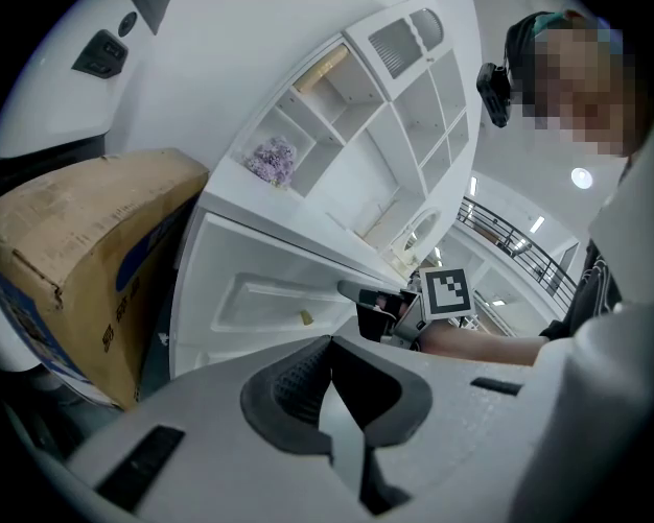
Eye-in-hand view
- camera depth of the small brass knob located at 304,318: 0.274 meters
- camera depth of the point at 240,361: 0.070 meters
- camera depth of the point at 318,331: 0.362 meters
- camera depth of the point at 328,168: 0.499 meters
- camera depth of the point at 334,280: 0.262 meters
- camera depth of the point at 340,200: 0.908 meters
